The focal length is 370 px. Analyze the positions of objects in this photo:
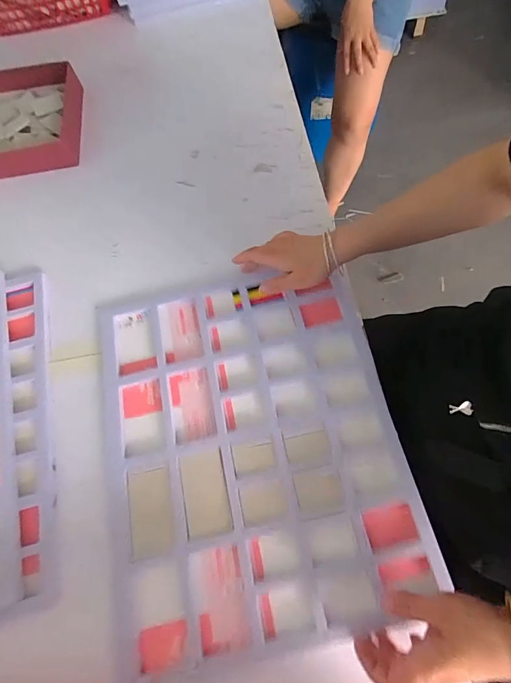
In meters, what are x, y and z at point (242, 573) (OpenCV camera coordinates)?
(-0.012, 0.247, 0.442)

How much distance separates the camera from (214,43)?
74.6cm

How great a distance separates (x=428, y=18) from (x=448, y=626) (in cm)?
209.8

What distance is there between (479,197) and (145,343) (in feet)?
1.49

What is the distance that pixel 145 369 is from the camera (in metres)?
0.53

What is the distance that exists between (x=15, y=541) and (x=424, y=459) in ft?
1.57

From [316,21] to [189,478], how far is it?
3.808 feet

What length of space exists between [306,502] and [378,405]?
5.60 inches

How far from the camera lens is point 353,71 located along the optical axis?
0.92m

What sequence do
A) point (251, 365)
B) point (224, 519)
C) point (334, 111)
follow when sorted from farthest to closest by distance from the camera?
point (334, 111)
point (251, 365)
point (224, 519)

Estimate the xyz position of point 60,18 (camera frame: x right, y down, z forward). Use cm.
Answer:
(-41.2, -68.5, 72.7)

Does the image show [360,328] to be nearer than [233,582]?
No

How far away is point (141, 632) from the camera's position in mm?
441

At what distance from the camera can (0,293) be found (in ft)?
1.84

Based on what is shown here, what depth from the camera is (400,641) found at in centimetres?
39.8

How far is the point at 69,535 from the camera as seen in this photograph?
47.6 cm

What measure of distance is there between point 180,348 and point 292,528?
260mm

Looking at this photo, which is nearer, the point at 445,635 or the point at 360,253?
the point at 445,635

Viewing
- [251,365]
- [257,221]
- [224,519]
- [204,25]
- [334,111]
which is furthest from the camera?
[334,111]

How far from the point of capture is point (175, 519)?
46.7 centimetres

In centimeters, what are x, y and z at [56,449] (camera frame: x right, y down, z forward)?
(-25.3, 13.3, 50.7)

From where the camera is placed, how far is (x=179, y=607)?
1.460 feet

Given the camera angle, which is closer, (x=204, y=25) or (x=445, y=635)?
(x=445, y=635)
